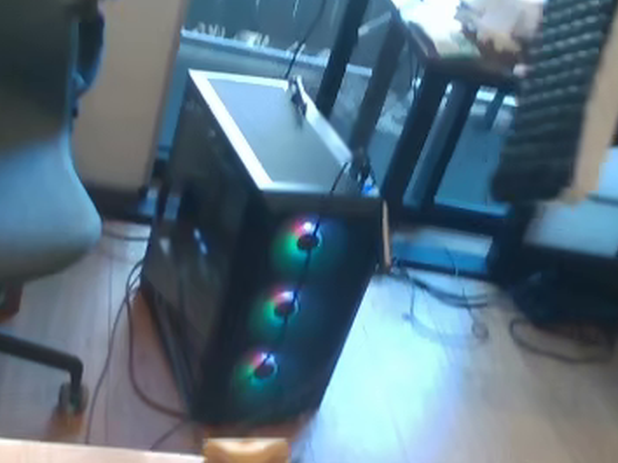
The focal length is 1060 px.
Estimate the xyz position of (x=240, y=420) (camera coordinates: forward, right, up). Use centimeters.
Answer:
(193.4, -12.6, -34.4)

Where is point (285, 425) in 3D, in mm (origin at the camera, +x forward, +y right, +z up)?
(1981, -44, -362)

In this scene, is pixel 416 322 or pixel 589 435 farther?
pixel 416 322

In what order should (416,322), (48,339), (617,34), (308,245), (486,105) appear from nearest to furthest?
(617,34)
(308,245)
(48,339)
(416,322)
(486,105)

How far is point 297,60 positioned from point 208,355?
1.461 metres

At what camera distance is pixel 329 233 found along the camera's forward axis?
178.3 cm

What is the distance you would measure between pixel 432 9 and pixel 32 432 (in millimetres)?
1043

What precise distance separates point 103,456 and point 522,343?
1.891 m

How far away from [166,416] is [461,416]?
2.061 feet

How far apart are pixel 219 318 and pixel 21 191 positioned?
0.462 meters

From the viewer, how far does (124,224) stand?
96.53 inches

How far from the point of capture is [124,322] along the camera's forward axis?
83.77 inches

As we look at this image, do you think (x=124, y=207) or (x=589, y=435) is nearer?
(x=589, y=435)

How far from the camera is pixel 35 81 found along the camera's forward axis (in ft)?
5.330

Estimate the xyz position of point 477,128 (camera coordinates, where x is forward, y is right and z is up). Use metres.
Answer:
(2.765, 0.432, 0.264)

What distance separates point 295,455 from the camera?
1.928m

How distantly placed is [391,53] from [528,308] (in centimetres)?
73.4

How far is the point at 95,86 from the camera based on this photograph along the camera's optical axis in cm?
228.3

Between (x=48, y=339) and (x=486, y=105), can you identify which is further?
(x=486, y=105)

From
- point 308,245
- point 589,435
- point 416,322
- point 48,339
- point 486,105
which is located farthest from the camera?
point 486,105

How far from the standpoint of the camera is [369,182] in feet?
6.036

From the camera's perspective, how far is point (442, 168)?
2.750 meters

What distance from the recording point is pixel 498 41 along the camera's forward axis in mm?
1899
